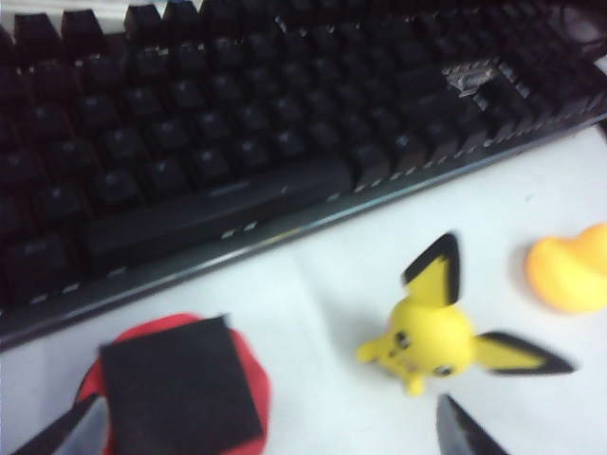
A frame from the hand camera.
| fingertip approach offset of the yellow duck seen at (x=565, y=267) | 11.4 centimetres |
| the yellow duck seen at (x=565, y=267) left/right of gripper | right |
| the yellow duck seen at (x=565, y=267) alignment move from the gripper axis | 13.3 centimetres right / 4.1 centimetres down |
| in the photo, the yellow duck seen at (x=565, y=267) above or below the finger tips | above |
